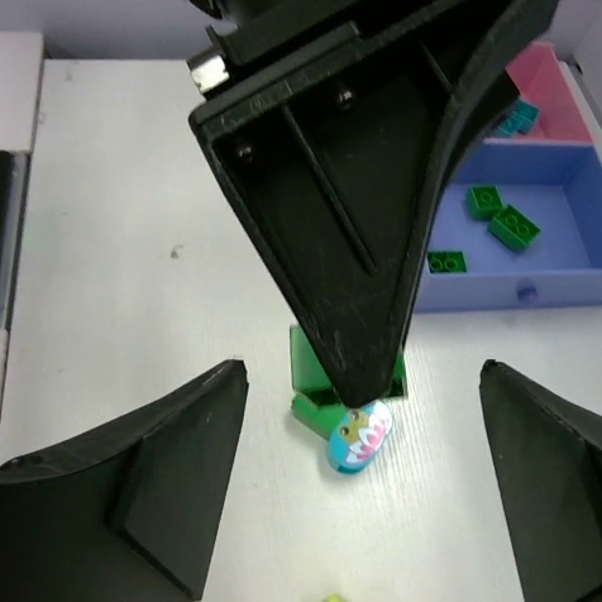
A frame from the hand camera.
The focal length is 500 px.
What's the sideways correction so the jaws line up with the dark green lego at pixel (443,262), in inches? A rough figure will do. Say it as you would aloud. Answer: right: three inches
After a 20 inches push forward along its pointing axis, is the end effector still shy of the dark green lego at pixel (443,262)? Write 1 for yes and 0 for no. Answer: 0
